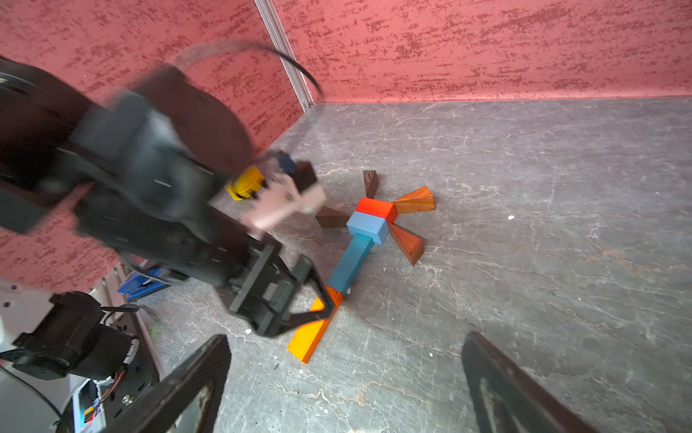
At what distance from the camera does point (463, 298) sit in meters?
0.28

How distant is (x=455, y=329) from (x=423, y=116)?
44.7 cm

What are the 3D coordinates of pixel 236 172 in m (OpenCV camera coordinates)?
(-0.063, -0.022, 0.145)

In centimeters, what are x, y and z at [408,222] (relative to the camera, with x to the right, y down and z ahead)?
(10.6, 1.6, 38.5)

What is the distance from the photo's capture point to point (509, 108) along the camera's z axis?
0.47 metres

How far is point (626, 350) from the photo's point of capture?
21.2cm

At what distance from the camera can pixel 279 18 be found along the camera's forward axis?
28.92 inches

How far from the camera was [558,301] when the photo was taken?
25.2 centimetres

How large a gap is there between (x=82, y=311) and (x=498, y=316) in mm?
524

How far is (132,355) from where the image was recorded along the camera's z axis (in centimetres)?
39.4

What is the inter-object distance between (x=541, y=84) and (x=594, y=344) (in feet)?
1.47

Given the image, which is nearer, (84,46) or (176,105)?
(176,105)

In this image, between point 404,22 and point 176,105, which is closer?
point 176,105

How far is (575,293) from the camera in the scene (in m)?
0.25

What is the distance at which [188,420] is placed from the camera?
0.08 metres

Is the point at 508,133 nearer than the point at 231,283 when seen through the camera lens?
No

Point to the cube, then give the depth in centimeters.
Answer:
(373, 219), 37.5 centimeters

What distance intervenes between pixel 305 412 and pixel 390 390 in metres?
0.10
